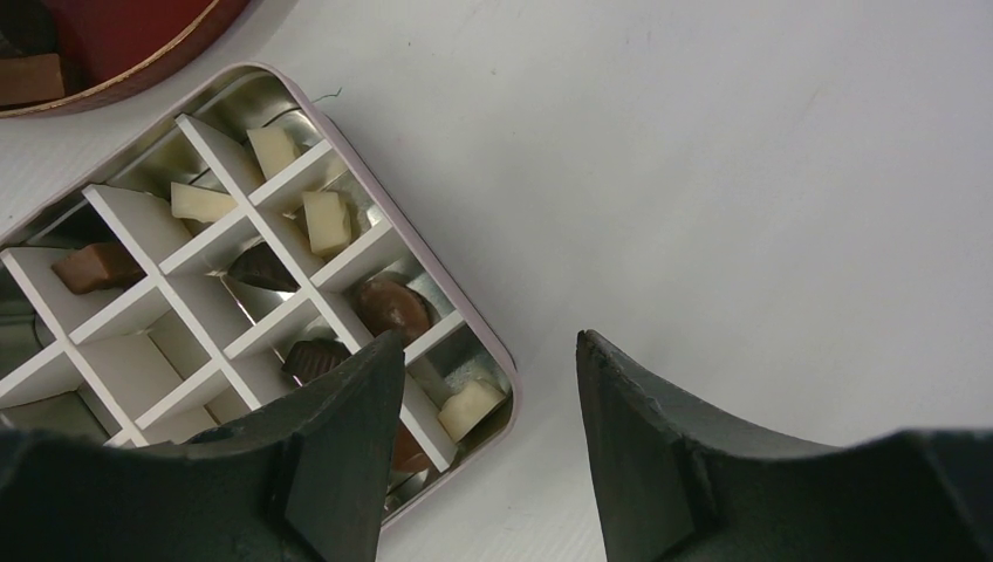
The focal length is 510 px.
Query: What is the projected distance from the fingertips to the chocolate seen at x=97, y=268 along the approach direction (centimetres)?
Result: about 5.7cm
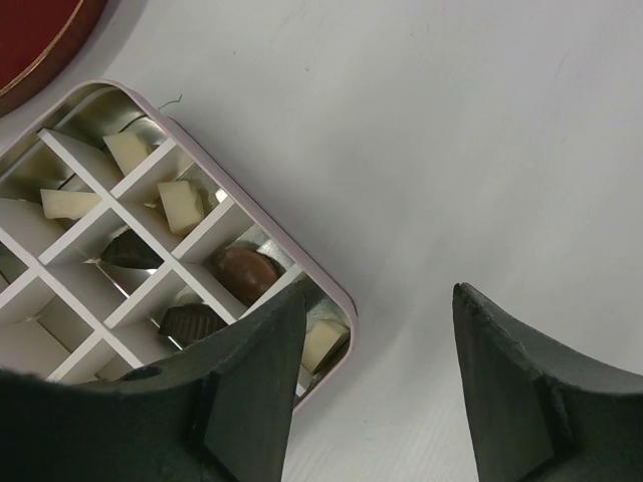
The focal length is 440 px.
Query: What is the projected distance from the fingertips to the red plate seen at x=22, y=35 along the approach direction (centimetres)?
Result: about 16.8cm
